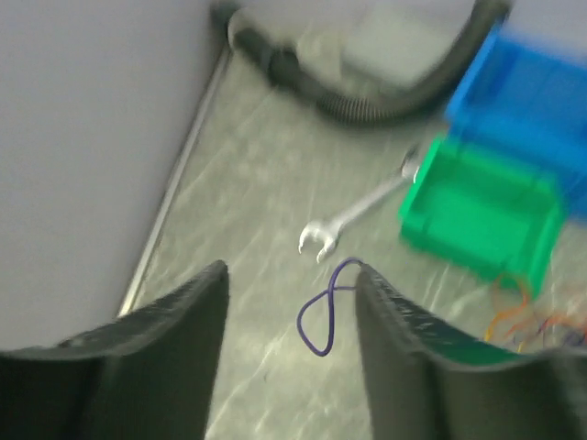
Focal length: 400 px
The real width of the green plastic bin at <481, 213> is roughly 7.1 inches.
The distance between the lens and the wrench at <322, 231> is 20.3 inches.
